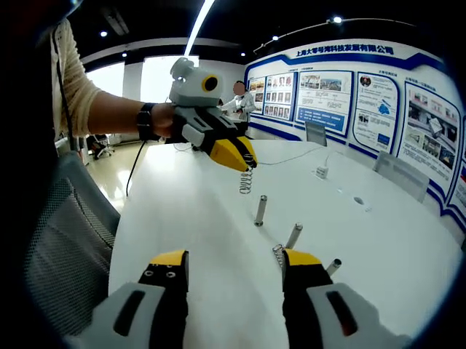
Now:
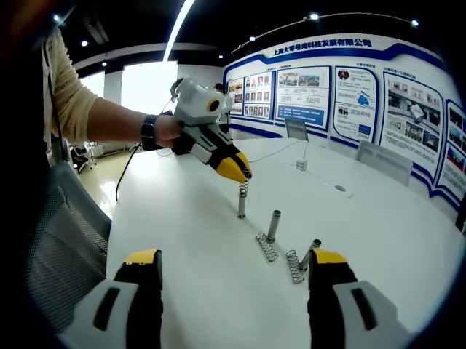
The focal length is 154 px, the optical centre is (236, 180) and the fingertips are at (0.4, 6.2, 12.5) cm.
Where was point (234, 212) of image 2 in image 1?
[252, 218]
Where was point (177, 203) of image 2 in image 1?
[190, 201]
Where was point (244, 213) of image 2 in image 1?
[262, 220]
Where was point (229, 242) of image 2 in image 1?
[244, 251]
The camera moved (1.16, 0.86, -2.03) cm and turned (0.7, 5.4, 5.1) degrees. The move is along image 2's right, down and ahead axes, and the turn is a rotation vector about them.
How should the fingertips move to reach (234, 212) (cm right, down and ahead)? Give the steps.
Same point in image 1: (252, 218)
Lens distortion: small
With the camera's turn undone = (252, 218) rotated by (-0.7, -5.4, -5.1) degrees = (241, 219)
Parallax in x = 241 - 234 = 7 px, too small to triangulate
Depth by eye ≈ 29.7 cm
Right of the camera ≈ -0.2 cm
Down from the camera ≈ 6.4 cm
Offset = (right, down, depth) - fingertips = (-0.2, 6.4, 29.7) - (0.4, 6.2, 12.5) = (-0.6, 0.2, 17.2) cm
If I closed now, would that point be between the fingertips? no
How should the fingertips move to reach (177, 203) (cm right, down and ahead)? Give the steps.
Same point in image 1: (190, 201)
Lens distortion: small
With the camera's turn undone = (190, 201) rotated by (-0.7, -5.4, -5.1) degrees = (176, 208)
Parallax in y = 208 - 203 = 5 px, too small to triangulate
Depth by eye ≈ 31.4 cm
Right of the camera ≈ -12.7 cm
Down from the camera ≈ 5.0 cm
Offset = (right, down, depth) - fingertips = (-12.7, 5.0, 31.4) - (0.4, 6.2, 12.5) = (-13.1, -1.2, 18.9) cm
If I closed now, would that point be between the fingertips? no
